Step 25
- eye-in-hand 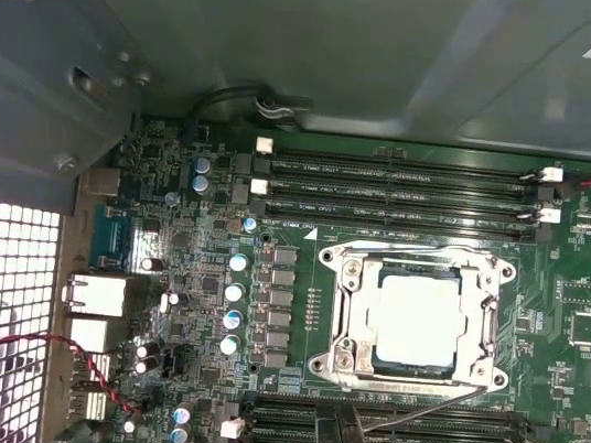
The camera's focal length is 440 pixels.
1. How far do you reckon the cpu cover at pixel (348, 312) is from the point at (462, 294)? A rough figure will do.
6 cm.
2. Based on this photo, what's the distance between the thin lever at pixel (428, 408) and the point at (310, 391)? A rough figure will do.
6 cm.
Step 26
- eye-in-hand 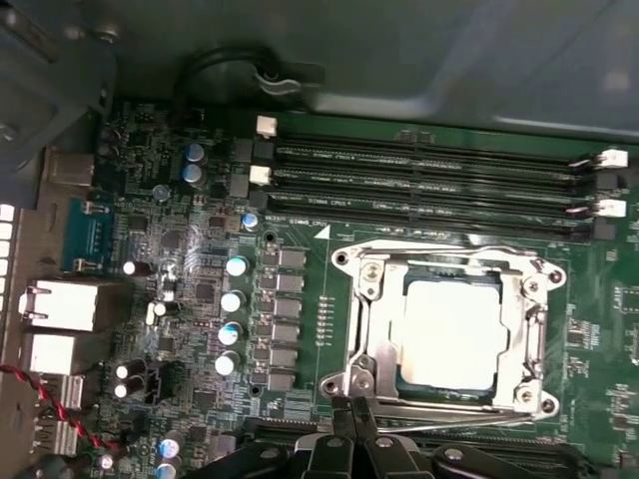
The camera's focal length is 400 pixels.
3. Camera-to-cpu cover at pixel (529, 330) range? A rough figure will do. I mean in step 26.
17 cm.
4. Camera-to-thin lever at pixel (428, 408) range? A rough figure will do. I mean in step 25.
21 cm.
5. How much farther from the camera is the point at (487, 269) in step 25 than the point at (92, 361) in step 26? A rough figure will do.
6 cm.
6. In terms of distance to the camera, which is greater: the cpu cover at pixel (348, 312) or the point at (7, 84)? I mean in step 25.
The cpu cover at pixel (348, 312).
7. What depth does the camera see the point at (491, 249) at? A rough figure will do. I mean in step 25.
22 cm.
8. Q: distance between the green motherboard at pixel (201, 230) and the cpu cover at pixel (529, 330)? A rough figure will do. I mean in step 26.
15 cm.
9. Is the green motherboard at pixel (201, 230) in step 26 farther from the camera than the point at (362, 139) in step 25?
No.
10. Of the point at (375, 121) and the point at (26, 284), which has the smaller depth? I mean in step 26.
The point at (26, 284).
